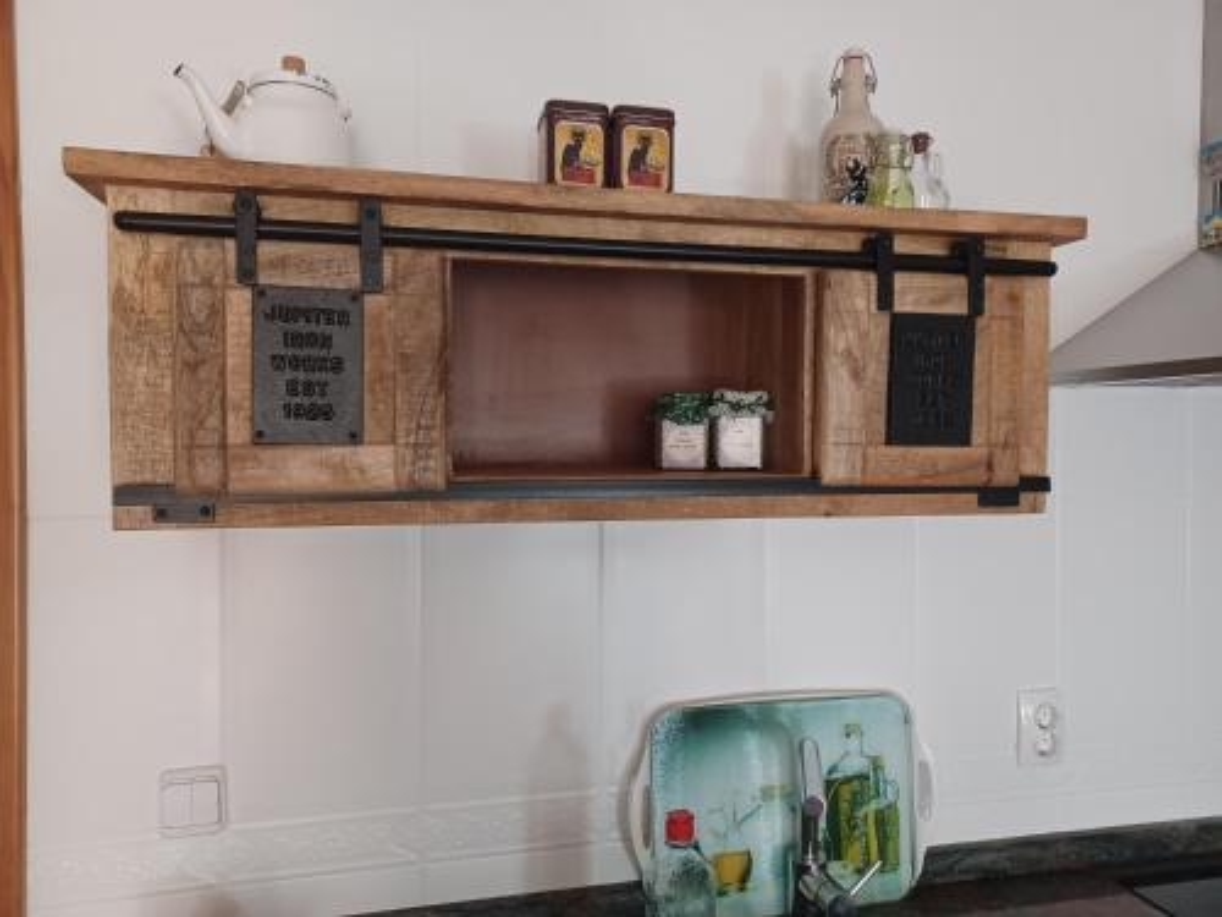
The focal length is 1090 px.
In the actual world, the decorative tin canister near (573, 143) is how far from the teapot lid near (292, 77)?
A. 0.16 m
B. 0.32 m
B
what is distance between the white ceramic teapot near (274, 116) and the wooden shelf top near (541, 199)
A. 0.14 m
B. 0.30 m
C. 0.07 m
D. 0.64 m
B
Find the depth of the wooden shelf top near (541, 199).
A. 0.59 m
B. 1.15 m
B
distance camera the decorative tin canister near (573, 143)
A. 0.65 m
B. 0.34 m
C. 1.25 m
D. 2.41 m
C
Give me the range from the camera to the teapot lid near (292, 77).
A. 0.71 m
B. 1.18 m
B
